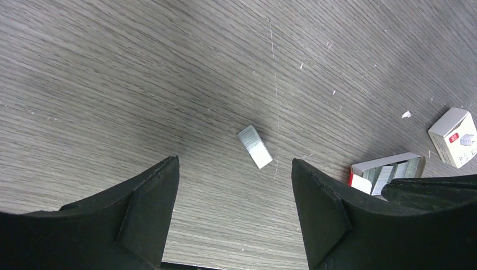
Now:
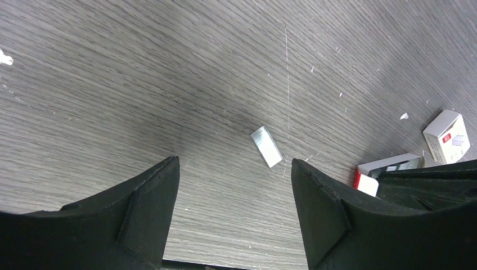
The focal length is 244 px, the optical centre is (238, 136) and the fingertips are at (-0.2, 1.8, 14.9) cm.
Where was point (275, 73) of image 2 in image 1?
[261, 71]
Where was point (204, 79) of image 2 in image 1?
[185, 77]
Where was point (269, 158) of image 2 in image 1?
[258, 158]
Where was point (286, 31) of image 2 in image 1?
[271, 27]
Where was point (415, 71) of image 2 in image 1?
[416, 66]
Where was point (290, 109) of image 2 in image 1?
[279, 108]
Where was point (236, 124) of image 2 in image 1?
[221, 123]
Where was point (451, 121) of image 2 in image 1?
[458, 119]
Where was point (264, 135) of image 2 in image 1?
[252, 135]
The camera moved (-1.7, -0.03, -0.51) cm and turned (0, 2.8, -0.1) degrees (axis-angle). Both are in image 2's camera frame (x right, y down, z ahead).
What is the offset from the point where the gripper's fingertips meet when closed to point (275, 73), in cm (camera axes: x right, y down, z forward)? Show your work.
Same point in image 1: (261, 71)
Lens distortion: small
Without the rotation = (261, 71) rotated by (0, -2.8, 0.1) degrees = (249, 71)
Disparity in x = 249 - 275 = -26 px
Pixels from centre = 249 - 238 = 11 px
Depth = (focal length * move right - pixels from centre * move ahead) / disparity = (244 * (-1.7) - 11 * (-0.51)) / (-26) = (-414.8 - (-5.61)) / (-26) = -409.19 / (-26) = 15.7 cm
Right of the camera = (x - centre x) * depth / focal length = (275 - 238) * 15.7 / 244 = 2.4 cm
Down from the camera = (y - centre y) * depth / focal length = (73 - 136) * 15.7 / 244 = -4.1 cm
Offset = (right, down, depth) - fingertips = (2.4, -4.1, 15.7) - (-0.2, 1.8, 14.9) = (2.6, -5.9, 0.8) cm
Between the fingers? no
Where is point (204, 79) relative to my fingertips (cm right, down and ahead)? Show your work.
Same point in image 1: (185, 77)
Lens distortion: small
Without the rotation = (185, 77) rotated by (0, -2.8, 0.1) degrees = (172, 76)
Disparity in x = 172 - 204 = -32 px
Pixels from centre = 172 - 238 = -66 px
Depth = (focal length * move right - pixels from centre * move ahead) / disparity = (244 * (-1.7) - (-66) * (-0.51)) / (-32) = (-414.8 - 33.66) / (-32) = -448.46 / (-32) = 14.0 cm
Right of the camera = (x - centre x) * depth / focal length = (204 - 238) * 14.0 / 244 = -2.0 cm
Down from the camera = (y - centre y) * depth / focal length = (79 - 136) * 14.0 / 244 = -3.3 cm
Offset = (right, down, depth) - fingertips = (-2.0, -3.3, 14.0) - (-0.2, 1.8, 14.9) = (-1.8, -5.1, -0.9) cm
Between the fingers? no
